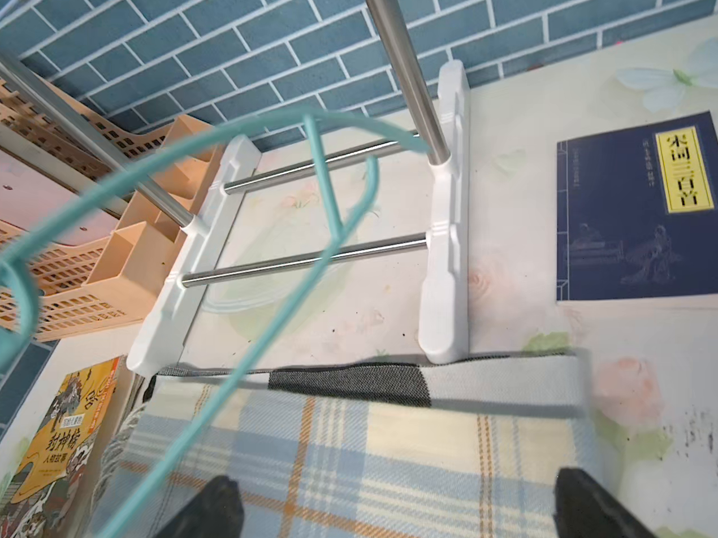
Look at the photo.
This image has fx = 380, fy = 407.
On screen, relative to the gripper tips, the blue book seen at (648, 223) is higher.
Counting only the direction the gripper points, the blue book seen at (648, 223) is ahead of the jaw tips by 0.251 meters.
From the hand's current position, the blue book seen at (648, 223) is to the right.
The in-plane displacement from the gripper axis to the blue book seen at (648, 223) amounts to 0.223 meters right and 0.025 meters down.
